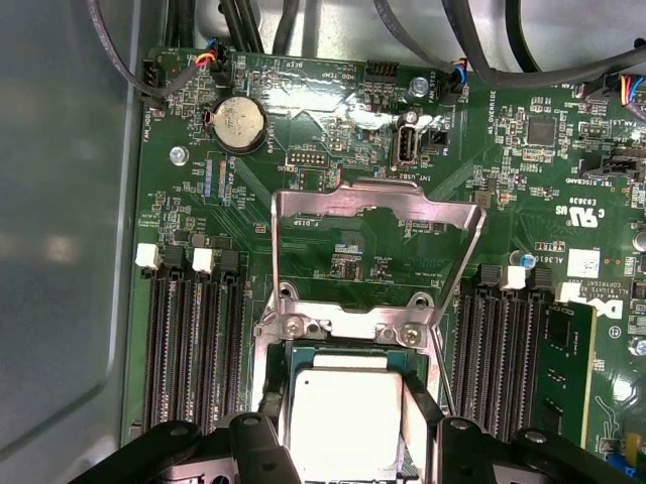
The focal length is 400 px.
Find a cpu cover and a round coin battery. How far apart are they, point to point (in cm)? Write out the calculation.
Cpu cover: at (373, 200), depth ~ 11.0 cm
Round coin battery: at (239, 123), depth ~ 15.5 cm
Difference across the image ~ 5.8 cm
Depth difference = 15.5 - 11.0 = 4.5 cm
Total distance = sqrt(difference across the image**2 + depth difference**2) = sqrt(5.8**2 + 4.5**2) = 7.3 cm
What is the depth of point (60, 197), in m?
0.12
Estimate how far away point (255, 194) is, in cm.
16.1
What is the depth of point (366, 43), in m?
0.17
